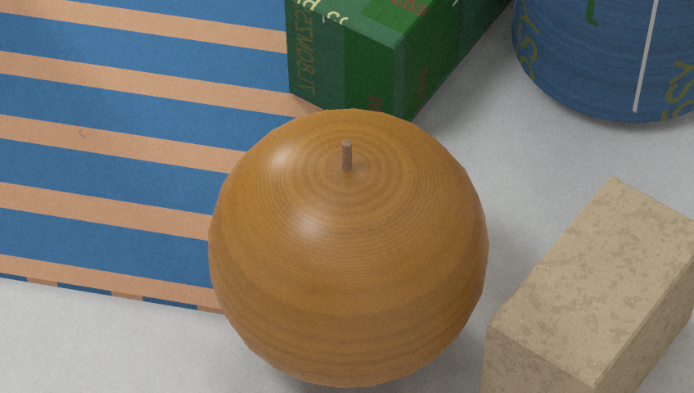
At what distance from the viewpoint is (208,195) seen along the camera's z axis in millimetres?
511

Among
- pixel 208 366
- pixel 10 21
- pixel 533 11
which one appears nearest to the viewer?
pixel 208 366

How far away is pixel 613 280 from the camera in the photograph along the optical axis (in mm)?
441

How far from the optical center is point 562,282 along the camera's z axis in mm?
440

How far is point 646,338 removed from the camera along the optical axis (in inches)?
17.50

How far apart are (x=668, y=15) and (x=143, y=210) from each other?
16.7 cm

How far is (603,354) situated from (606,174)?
10.4 cm

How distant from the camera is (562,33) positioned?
0.51m

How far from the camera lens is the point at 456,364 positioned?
18.77 inches

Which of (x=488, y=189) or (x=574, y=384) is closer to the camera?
(x=574, y=384)

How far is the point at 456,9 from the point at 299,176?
0.371 feet

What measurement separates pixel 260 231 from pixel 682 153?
16.2 centimetres

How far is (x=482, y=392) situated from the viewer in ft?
1.51

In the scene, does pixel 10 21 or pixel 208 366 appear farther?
pixel 10 21

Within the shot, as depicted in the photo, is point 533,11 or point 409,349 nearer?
point 409,349

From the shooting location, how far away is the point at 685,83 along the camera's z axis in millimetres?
512

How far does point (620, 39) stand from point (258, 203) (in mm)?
132

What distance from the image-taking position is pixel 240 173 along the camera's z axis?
44.1 centimetres

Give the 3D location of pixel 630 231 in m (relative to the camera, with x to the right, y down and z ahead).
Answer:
(0.076, 0.009, 0.450)

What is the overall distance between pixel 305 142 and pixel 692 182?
14.3 cm

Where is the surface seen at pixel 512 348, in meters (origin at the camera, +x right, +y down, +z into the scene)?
(0.043, 0.039, 0.434)

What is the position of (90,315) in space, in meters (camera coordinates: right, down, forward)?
(-0.075, 0.035, 0.488)

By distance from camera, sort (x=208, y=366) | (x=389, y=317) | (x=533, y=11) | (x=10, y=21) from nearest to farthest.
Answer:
(x=389, y=317) → (x=208, y=366) → (x=533, y=11) → (x=10, y=21)
